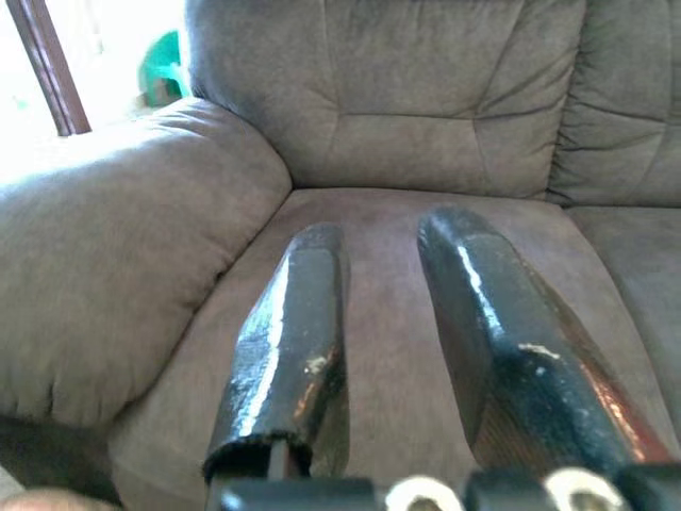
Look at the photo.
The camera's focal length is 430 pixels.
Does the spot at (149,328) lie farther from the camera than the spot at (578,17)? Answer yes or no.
No.
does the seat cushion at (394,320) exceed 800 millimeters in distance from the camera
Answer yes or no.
No.
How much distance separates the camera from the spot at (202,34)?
Close to 727 millimeters.
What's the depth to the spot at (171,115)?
Close to 691 millimeters.
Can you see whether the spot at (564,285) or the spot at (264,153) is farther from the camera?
That's the spot at (264,153).
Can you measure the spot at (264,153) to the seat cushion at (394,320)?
Close to 405 millimeters.
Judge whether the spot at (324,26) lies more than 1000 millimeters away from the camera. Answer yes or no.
No.
